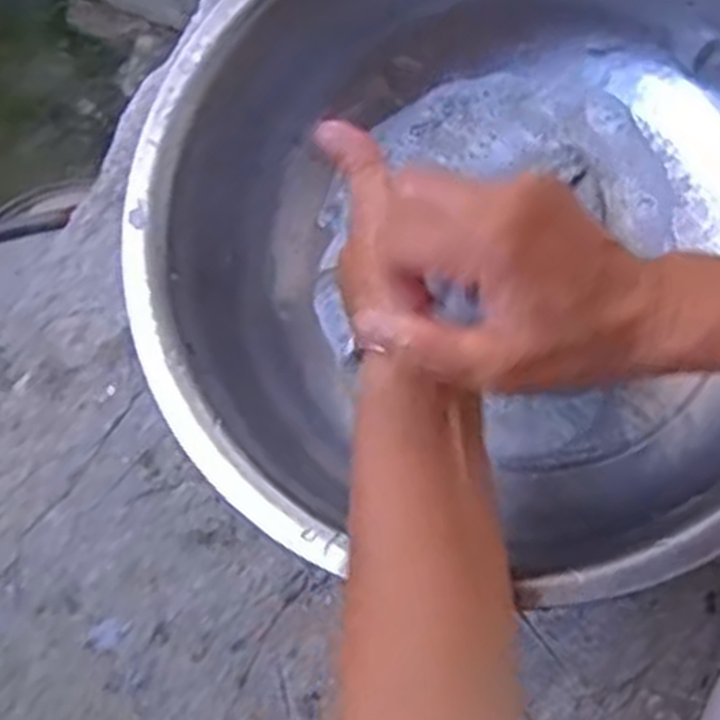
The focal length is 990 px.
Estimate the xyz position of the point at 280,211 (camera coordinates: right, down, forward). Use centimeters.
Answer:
(-4.0, -8.2, 55.6)

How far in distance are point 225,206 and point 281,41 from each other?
0.091 meters

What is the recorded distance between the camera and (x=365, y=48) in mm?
565

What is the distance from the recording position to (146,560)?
0.571m

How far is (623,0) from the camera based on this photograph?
51.7 centimetres

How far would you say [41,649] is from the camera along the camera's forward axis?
58.1cm

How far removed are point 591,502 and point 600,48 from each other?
0.851 feet

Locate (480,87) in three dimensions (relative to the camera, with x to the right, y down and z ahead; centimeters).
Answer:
(7.3, -16.2, 57.5)

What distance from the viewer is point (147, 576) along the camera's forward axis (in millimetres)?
570

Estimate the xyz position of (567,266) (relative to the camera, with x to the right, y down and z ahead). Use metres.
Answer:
(0.074, -0.033, 0.344)

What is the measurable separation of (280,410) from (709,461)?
0.215m

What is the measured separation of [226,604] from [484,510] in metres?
0.224

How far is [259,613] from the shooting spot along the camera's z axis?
0.547 metres

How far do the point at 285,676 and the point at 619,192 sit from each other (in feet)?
1.045

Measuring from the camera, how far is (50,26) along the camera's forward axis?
176.9cm

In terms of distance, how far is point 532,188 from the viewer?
35.6cm

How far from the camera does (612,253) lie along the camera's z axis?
1.171 feet

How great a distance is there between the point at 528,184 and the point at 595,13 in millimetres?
231
